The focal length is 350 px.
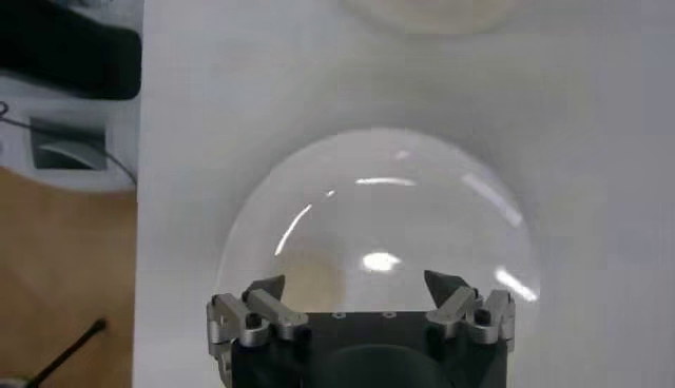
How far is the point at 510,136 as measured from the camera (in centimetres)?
36.6

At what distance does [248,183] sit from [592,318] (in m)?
0.39

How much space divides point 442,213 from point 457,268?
58 millimetres

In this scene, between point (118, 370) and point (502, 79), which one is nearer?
point (502, 79)

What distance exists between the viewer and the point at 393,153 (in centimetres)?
33.5

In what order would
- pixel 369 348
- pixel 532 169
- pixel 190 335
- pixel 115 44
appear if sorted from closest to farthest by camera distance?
pixel 369 348, pixel 190 335, pixel 532 169, pixel 115 44

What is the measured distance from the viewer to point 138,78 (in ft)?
2.71

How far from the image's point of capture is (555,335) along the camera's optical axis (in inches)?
14.54

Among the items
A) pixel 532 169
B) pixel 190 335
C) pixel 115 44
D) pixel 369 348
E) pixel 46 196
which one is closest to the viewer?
pixel 369 348

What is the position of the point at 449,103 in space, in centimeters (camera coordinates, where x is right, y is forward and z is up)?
(11.4, 36.1, 10.1)

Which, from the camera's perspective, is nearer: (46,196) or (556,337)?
(556,337)

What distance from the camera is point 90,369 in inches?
40.11

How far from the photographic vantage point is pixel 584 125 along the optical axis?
0.37 m

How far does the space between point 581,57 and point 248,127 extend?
0.36 m

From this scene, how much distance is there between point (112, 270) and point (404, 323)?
1.12m

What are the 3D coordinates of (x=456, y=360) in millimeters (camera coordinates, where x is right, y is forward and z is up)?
(46, 138, -64)

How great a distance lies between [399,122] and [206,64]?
20.2 cm

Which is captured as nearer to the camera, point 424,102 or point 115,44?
point 424,102

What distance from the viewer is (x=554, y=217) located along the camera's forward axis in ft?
1.21

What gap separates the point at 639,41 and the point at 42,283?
1.42m

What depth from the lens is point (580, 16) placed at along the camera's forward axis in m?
0.37

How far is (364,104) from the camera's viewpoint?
35.5cm

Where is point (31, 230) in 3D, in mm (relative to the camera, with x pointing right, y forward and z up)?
(-905, 1006, -87)
